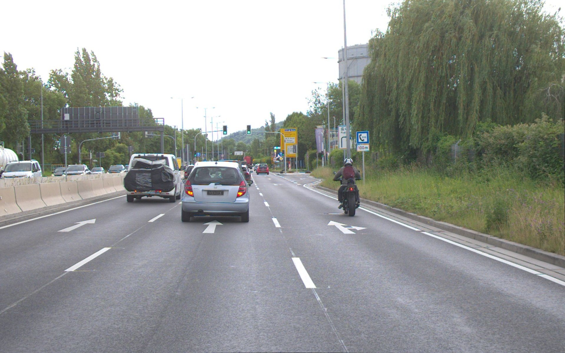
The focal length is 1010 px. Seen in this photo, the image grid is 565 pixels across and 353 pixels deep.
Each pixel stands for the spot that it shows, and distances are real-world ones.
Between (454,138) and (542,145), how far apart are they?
2079 centimetres

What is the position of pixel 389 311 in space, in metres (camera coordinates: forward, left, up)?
(10.65, -1.15, -1.45)

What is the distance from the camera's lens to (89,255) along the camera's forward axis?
17.2 m

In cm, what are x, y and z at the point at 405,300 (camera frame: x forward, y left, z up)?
(1158, -143, -146)

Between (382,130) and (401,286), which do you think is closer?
(401,286)

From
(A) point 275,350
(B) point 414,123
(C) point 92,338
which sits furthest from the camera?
(B) point 414,123

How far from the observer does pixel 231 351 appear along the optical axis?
8213mm

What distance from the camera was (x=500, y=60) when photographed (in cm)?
5254

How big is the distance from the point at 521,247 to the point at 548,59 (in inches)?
1469

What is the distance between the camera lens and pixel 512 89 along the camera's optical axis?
175 feet

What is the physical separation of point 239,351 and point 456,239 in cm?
1356

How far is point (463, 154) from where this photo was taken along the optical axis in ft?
147

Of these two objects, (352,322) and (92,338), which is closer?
(92,338)

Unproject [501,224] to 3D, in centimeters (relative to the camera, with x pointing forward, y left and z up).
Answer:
(2019, -443, -101)

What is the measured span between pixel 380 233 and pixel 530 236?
5.76 metres

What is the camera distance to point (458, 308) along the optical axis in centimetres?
1081

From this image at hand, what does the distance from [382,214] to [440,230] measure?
23.9 feet

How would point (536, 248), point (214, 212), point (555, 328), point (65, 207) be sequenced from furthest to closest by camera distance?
1. point (65, 207)
2. point (214, 212)
3. point (536, 248)
4. point (555, 328)

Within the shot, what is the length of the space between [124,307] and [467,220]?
49.5 ft

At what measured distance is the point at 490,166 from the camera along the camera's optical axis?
3443 cm

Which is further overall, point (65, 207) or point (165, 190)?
point (165, 190)

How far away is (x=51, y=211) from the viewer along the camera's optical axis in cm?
3127

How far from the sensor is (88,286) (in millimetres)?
12580
